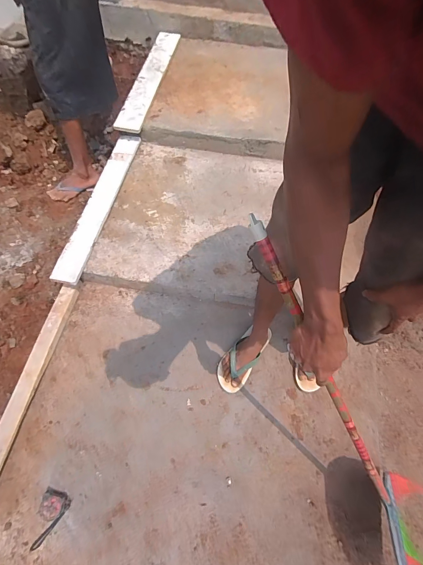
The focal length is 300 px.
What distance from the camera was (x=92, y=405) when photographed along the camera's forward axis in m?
1.01

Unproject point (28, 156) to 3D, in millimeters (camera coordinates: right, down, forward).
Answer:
(-973, -657, 1640)

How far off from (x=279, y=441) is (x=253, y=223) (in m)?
0.84

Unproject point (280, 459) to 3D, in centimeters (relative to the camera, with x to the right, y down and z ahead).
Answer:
(22.7, 58.5, 95.6)

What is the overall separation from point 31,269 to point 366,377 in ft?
4.74

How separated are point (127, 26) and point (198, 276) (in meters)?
1.63

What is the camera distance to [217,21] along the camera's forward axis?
1.76 metres

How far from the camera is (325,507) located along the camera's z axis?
0.90 meters

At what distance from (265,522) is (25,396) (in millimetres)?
873

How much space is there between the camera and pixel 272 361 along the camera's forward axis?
110.0 centimetres

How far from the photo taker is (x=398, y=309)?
0.59m

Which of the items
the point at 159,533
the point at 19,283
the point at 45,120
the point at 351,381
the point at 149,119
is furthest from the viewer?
the point at 45,120

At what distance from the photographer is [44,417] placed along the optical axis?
1001 millimetres

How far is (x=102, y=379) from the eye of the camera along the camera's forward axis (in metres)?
1.06

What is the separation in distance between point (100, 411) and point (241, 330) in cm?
57.6

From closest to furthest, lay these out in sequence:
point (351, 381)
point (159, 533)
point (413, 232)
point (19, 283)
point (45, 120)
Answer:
point (413, 232), point (159, 533), point (351, 381), point (19, 283), point (45, 120)

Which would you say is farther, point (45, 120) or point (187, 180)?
point (45, 120)

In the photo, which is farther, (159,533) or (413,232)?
(159,533)

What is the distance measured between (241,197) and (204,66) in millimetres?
861

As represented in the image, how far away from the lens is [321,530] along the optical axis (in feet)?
2.85

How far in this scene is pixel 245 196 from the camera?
135.2 cm

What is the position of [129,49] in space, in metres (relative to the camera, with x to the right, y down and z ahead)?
(-0.489, -1.369, 1.886)
